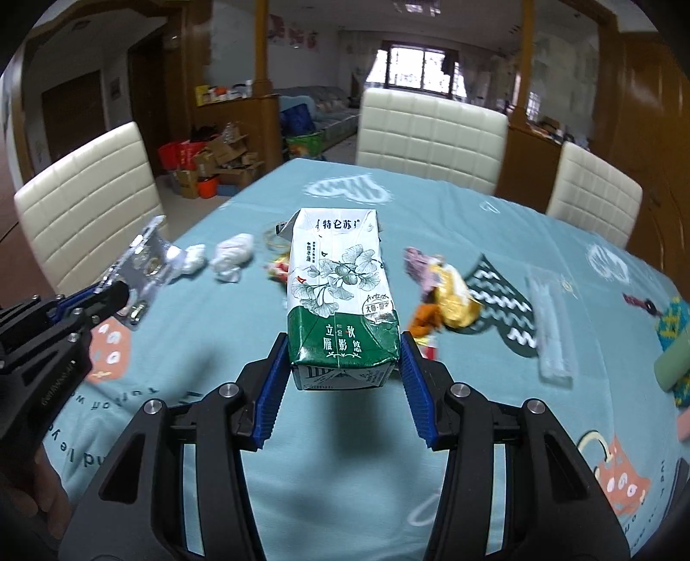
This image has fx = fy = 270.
Camera distance of the point at (180, 186) in m?
About 2.15 m
What's the as-the-crow-flies distance from the point at (397, 391) to the point at (180, 186) in m?
About 2.75 m
Does the point at (349, 137) lie farther from the camera than the point at (397, 391)? Reply YES or NO.
YES
What depth would a depth sensor at the camera report for the point at (399, 102) in m?
About 0.57 m
Depth of the point at (386, 331) from the viewer in m?
About 0.11 m
